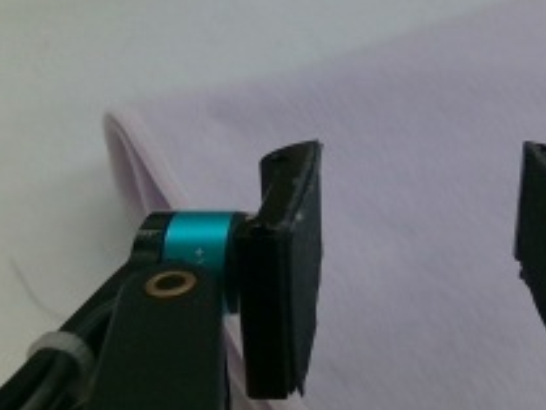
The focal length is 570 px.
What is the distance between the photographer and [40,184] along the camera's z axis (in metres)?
0.202

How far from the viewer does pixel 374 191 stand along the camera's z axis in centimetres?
20.7

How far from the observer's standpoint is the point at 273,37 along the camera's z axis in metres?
0.267

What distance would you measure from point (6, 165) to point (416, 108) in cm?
15.7

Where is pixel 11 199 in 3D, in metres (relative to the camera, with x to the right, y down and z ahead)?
(-0.082, -0.002, 0.197)

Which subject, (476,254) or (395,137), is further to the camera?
(395,137)

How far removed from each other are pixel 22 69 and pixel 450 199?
6.92 inches

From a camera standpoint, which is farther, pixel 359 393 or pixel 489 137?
pixel 489 137

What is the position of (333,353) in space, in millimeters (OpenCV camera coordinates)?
(18, 43, 166)

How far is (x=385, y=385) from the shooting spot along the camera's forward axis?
16.1 centimetres

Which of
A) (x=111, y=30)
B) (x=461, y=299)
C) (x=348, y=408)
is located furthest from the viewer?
(x=111, y=30)

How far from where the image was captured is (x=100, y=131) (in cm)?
21.9

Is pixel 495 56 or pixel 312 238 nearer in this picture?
pixel 312 238

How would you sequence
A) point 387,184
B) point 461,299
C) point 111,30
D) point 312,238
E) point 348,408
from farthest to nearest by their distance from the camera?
point 111,30 → point 387,184 → point 461,299 → point 348,408 → point 312,238

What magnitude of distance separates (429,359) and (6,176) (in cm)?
14.9

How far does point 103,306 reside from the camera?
75 mm

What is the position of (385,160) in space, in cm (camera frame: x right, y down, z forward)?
(4.4, -1.7, 21.8)

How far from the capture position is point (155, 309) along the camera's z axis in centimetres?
6.8

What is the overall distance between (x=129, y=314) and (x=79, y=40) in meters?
0.215

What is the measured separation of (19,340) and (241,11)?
180 millimetres

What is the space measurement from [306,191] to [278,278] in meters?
0.017

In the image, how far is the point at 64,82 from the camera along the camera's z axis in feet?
0.775

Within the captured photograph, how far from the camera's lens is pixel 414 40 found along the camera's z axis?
0.275 meters
